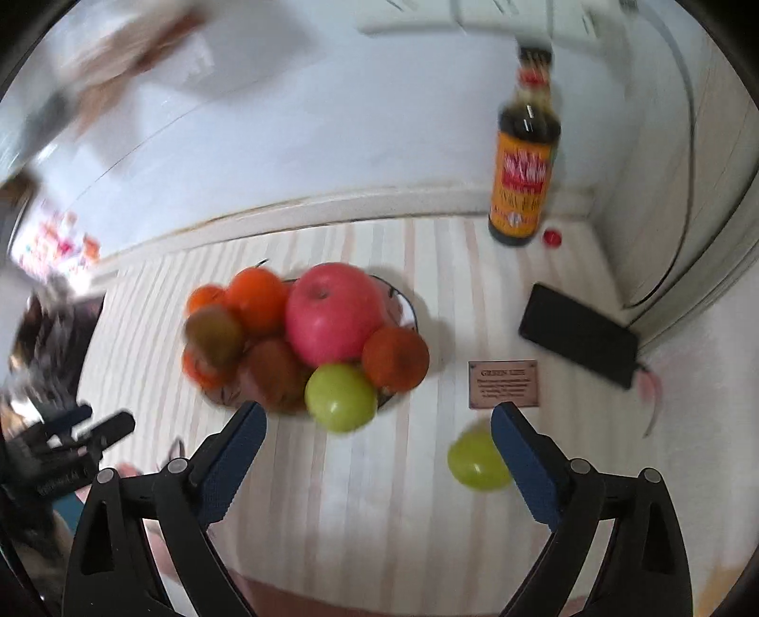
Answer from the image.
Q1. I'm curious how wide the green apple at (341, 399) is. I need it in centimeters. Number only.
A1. 5.0

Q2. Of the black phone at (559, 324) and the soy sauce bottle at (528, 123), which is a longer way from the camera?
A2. black phone

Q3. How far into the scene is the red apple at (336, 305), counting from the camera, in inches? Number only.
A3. 9.3

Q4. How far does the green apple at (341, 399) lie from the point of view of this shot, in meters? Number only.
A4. 0.211

